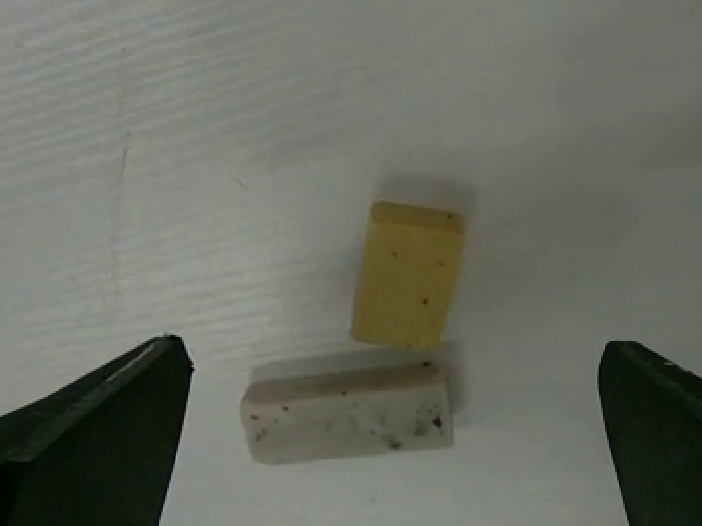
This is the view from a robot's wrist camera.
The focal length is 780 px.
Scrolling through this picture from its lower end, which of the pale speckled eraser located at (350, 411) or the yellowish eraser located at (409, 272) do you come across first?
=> the pale speckled eraser
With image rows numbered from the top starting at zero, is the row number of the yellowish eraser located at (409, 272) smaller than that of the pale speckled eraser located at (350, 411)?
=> yes
